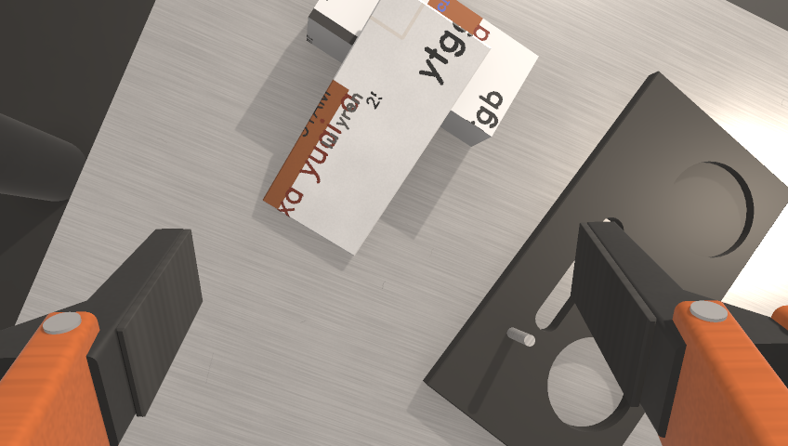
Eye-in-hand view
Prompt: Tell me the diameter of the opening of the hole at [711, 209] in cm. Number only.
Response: 4.5

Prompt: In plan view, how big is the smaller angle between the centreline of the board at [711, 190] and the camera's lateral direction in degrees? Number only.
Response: 52

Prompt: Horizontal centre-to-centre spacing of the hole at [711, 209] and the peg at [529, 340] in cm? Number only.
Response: 11.1

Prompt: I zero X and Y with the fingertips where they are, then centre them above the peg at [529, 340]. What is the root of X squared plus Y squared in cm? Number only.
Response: 8.5

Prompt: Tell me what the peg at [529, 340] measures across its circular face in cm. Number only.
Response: 0.5

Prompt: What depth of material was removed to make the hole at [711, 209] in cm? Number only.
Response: 0.5

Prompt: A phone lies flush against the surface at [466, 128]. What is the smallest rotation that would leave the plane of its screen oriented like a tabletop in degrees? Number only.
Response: 90

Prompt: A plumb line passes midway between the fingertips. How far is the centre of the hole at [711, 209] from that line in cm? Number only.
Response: 17.4

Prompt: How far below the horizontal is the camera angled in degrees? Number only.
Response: 80

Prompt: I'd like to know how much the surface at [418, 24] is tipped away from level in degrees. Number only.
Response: 23

